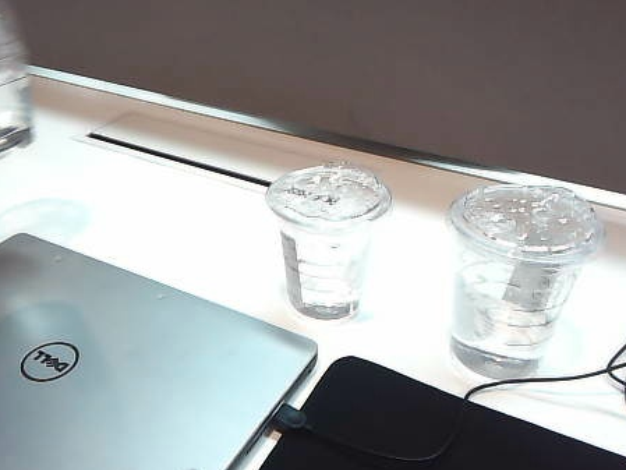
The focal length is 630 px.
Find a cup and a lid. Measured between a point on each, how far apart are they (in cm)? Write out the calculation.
Cup: pixel (325, 205), depth ~ 46.8 cm
Lid: pixel (536, 223), depth ~ 41.6 cm
Difference in the image plane ~ 13.4 cm
Depth difference = 46.8 - 41.6 = 5.2 cm
Distance = sqrt(difference in the image plane**2 + depth difference**2) = sqrt(13.4**2 + 5.2**2) = 14.4 cm
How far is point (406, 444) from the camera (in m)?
0.410
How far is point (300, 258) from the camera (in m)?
0.479
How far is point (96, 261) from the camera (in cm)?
56.2
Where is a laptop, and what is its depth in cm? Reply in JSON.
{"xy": [46, 388], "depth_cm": 43.6}
